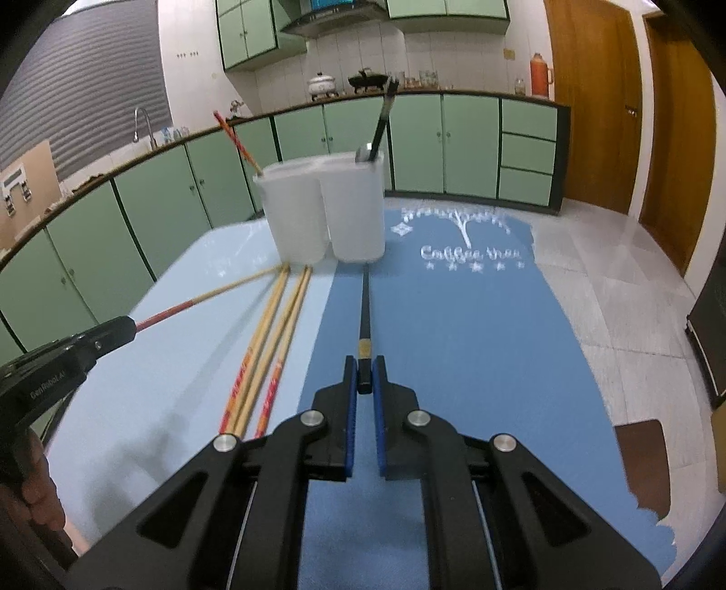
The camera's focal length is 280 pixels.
Check whether the surface at [318, 117] lies at a greater depth than the surface at [185, 227].

yep

What depth would a depth sensor at the camera report for the surface at [213, 146]? Report lengths in m.

roughly 1.37 metres

Which is farther away in this picture, the surface at [411, 485] or the surface at [507, 391]?

the surface at [507, 391]

